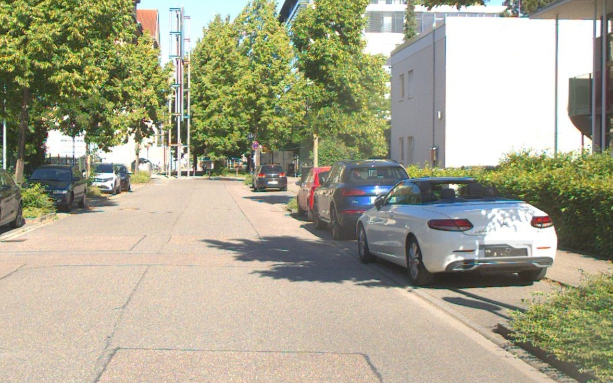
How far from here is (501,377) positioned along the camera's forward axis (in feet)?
21.8

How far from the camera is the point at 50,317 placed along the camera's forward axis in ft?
27.9

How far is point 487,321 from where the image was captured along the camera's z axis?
889 centimetres

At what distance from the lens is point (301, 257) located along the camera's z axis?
14.9 meters

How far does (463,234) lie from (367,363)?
163 inches

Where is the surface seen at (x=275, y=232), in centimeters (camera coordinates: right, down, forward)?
(-76, 95, 2040)

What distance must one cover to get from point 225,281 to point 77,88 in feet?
37.4

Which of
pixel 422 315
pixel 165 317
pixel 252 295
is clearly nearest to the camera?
pixel 165 317

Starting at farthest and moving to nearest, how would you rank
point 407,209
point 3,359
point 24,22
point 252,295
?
point 24,22 > point 407,209 > point 252,295 > point 3,359

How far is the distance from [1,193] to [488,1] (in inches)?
521

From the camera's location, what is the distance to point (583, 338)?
265 inches

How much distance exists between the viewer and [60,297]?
9.79m

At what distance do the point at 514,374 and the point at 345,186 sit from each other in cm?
1114

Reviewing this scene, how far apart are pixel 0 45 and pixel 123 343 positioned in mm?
15421

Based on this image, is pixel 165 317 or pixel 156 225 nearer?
pixel 165 317

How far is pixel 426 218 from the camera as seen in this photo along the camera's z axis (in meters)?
11.2

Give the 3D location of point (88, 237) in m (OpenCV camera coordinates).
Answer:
(-4.86, 0.98, 18.52)

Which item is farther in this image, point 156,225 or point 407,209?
point 156,225

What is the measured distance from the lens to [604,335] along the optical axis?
6339 mm

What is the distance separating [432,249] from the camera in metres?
10.9

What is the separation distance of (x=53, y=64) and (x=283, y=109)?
3968 cm

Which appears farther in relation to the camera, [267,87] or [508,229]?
[267,87]

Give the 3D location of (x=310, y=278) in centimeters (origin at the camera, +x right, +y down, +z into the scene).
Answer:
(5, 119, 1212)
